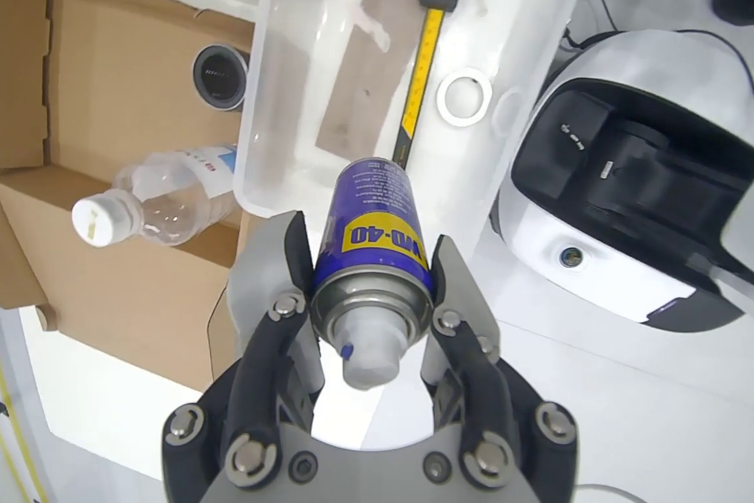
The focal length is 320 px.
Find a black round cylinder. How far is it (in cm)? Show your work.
Location: (220, 77)
Endpoints: (216, 109), (222, 44)
Size in pixels = √((222 − 216)² + (109 − 44)²) = 65 px
True size ≈ 4.9 cm
Distance = focal length × true size / size in pixels = 320 × 4.9 / 65 = 24.1 cm
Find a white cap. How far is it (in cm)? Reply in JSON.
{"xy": [104, 220], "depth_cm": 17.4}
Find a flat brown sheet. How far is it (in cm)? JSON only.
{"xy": [357, 80], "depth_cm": 30.0}
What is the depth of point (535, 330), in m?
1.141
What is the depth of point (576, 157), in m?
0.749
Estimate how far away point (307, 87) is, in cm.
30.5
